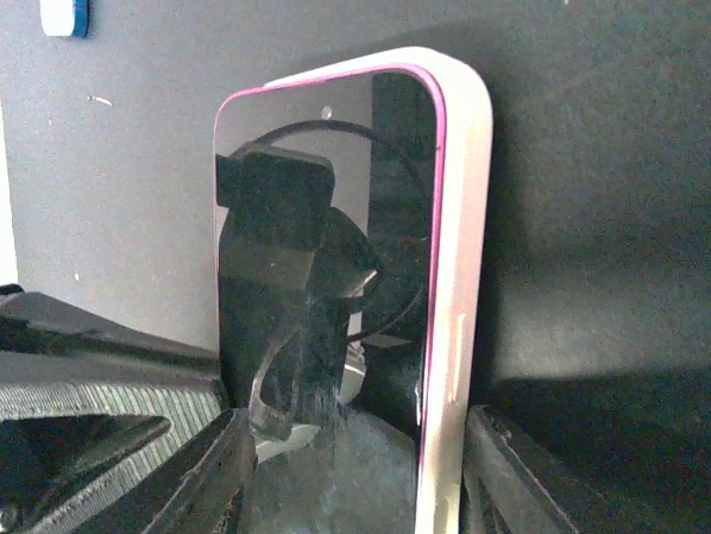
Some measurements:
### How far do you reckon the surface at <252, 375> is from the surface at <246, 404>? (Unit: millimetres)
10

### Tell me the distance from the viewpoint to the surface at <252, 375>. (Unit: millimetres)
128

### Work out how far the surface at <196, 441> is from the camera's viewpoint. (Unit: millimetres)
75

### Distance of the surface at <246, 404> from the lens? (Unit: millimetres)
131

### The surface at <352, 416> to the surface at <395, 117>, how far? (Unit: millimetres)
62

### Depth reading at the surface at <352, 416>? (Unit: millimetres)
100

